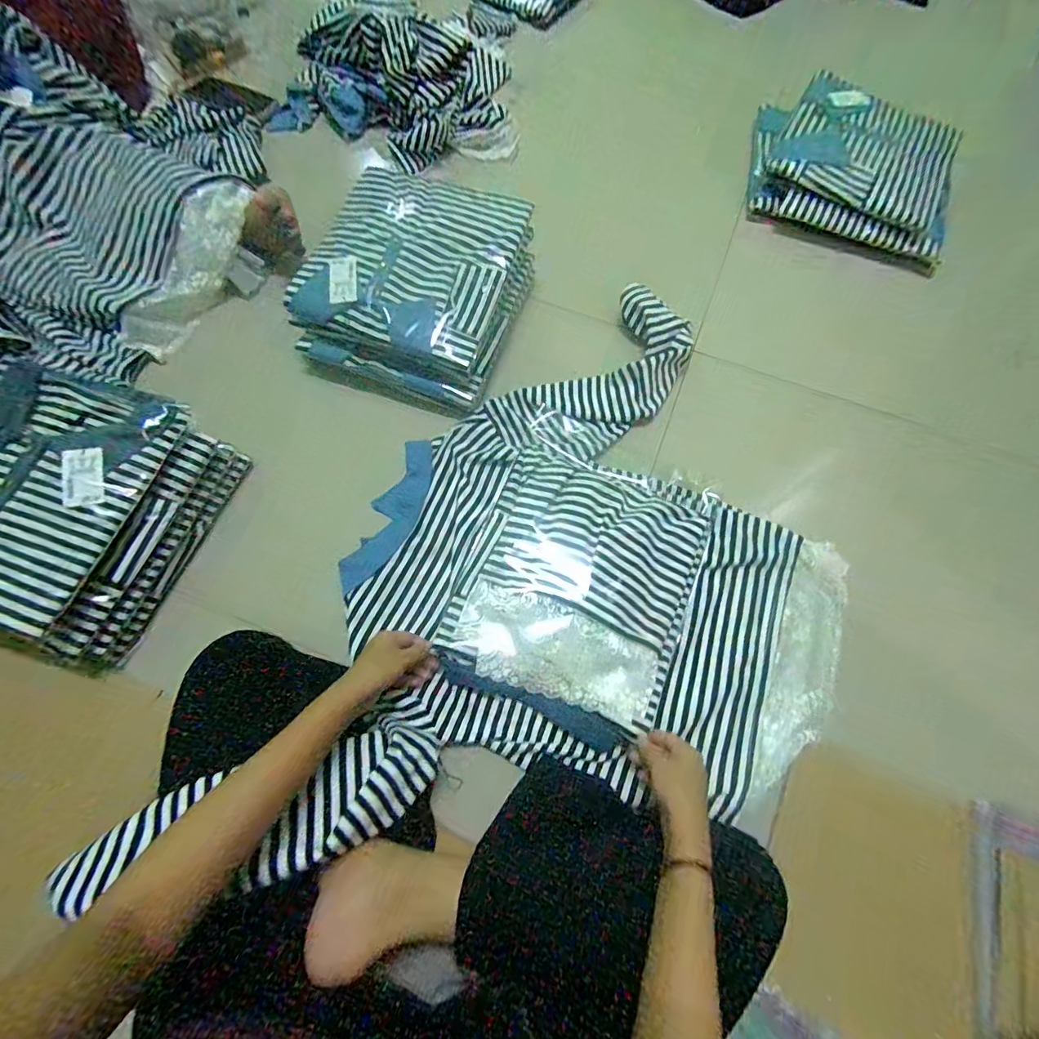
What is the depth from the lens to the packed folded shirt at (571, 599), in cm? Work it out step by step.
Opposite edges: (635, 479), (530, 707)
Physical size parallel to the image plane ≈ 30.7 cm
Size in the image = √((635 - 530)² + (707 - 479)²) = 251 px
Focal length ≈ 470 px
Distance from the camera = focal length × physical size / size in the image = 470 × 30.7 / 251 = 57.5 cm
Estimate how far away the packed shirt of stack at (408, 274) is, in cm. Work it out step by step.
Opposite edges: (325, 233), (524, 298)
Physical size parallel to the image plane ≈ 29.0 cm
Size in the image = √((524 - 325)² + (298 - 233)²) = 209 px
Distance from the camera = focal length × physical size / size in the image = 470 × 29.0 / 209 = 65.2 cm
